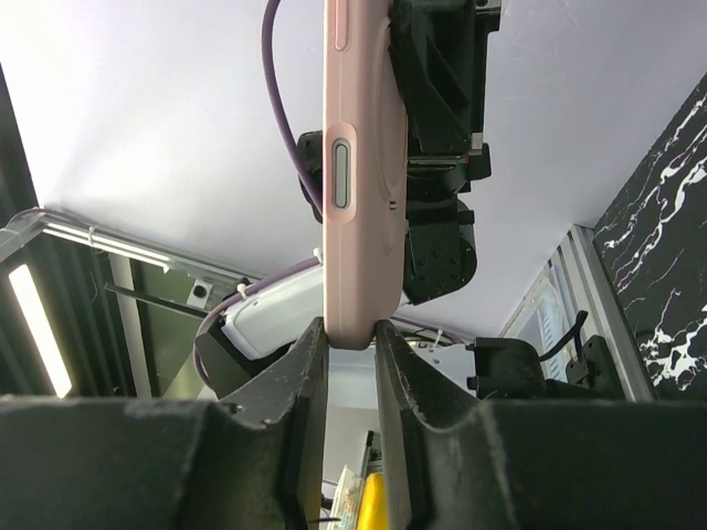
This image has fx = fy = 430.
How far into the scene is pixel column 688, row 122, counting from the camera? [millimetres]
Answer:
451 millimetres
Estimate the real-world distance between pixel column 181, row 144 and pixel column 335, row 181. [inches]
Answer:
25.7 inches
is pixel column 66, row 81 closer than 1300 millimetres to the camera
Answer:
Yes
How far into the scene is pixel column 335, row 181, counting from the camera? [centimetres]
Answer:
12.4 centimetres
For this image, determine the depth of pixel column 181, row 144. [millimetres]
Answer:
689 millimetres
